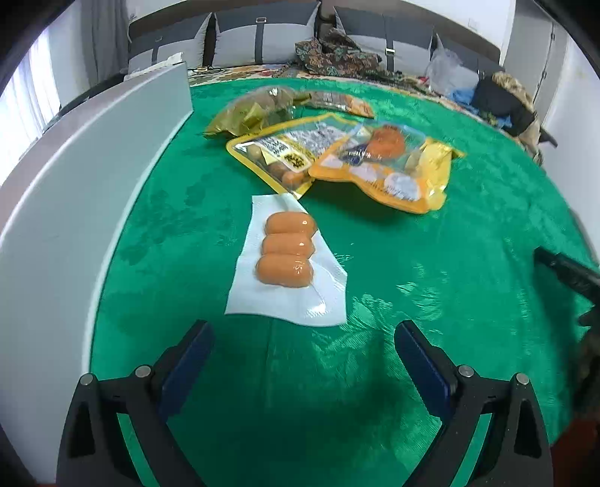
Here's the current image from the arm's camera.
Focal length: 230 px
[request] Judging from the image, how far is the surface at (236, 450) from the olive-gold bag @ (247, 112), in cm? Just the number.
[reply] 26.6
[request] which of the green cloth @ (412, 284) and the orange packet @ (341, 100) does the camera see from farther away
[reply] orange packet
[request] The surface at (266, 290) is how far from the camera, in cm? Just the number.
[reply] 13.6
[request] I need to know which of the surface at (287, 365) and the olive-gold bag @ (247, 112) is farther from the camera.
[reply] olive-gold bag @ (247, 112)
